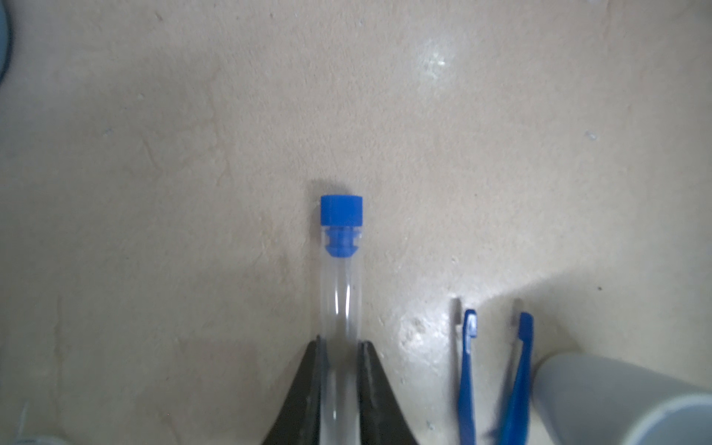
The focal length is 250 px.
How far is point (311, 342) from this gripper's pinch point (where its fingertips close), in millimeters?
12

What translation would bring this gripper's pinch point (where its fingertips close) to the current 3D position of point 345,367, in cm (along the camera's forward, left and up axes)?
(0.3, -0.2, -0.5)

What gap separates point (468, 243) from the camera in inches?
3.95

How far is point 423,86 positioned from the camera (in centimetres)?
10.0

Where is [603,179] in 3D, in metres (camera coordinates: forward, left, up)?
(0.102, -0.108, 0.014)

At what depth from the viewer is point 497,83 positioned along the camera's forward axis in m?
0.101

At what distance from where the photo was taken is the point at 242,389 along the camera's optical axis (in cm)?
9.7

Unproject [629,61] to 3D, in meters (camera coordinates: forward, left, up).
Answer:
(0.103, -0.119, 0.059)

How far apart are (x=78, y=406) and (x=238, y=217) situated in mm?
91

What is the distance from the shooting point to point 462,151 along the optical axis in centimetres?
10.0

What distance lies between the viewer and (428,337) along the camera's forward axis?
0.100 meters

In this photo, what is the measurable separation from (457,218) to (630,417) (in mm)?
66

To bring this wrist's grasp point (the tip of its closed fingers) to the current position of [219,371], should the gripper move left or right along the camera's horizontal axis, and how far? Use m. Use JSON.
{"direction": "left", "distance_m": 0.047}

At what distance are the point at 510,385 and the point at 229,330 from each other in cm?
11.4

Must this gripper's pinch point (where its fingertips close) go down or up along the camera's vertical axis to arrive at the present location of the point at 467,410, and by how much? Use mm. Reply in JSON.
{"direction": "down", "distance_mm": 20}

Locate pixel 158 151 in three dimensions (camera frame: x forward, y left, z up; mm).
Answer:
(96, 71, 23)

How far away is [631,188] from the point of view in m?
0.103

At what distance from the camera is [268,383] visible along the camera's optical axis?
98mm

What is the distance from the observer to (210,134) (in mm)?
97

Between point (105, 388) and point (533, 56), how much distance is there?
0.686ft

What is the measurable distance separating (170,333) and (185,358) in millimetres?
11

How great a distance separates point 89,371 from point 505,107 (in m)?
0.190
